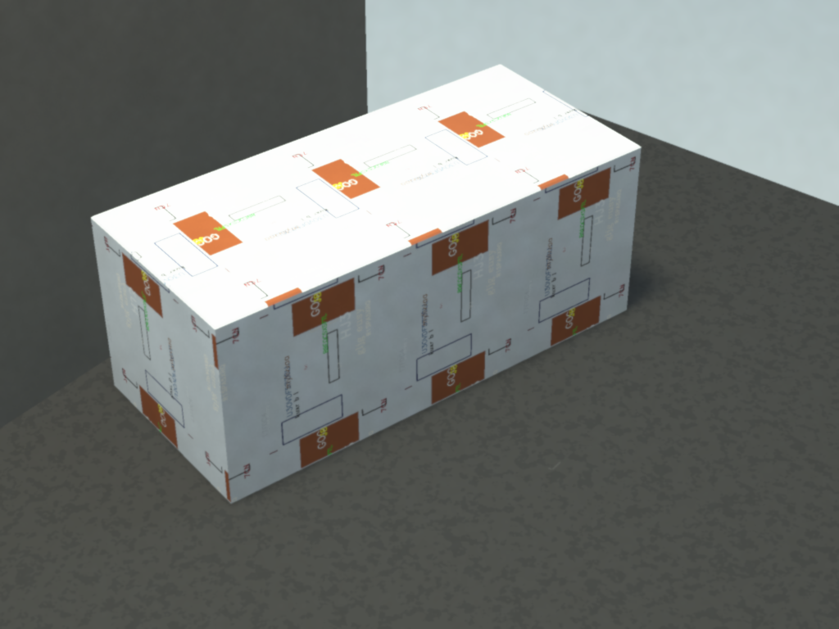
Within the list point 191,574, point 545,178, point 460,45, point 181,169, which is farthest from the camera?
point 460,45

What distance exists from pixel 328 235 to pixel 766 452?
0.22m

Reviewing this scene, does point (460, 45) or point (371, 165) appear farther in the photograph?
point (460, 45)

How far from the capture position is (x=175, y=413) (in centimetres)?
72.7

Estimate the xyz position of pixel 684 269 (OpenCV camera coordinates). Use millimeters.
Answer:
(136, -23, 856)

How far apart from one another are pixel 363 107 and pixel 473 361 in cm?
39.0

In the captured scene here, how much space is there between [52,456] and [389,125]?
21.8 centimetres

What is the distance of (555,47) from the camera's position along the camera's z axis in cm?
270.3

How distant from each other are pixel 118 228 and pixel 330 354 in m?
0.11

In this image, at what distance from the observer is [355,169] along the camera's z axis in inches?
29.69

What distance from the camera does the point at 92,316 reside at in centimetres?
98.2

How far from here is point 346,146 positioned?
0.77m

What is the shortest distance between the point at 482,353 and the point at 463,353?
0.043ft

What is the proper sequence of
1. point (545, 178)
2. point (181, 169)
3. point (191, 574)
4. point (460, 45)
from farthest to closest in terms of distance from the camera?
1. point (460, 45)
2. point (181, 169)
3. point (545, 178)
4. point (191, 574)

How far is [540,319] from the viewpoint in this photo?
786 millimetres

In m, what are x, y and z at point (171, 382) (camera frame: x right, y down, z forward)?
(-0.107, 0.029, 0.718)

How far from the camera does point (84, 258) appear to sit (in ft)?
3.14

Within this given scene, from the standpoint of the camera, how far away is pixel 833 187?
2360mm

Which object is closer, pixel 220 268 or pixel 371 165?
pixel 220 268

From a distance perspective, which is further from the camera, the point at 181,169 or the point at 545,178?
the point at 181,169

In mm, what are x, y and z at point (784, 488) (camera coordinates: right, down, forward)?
(158, 75, 722)

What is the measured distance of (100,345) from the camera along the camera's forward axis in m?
1.00

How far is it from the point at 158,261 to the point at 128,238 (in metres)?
0.02
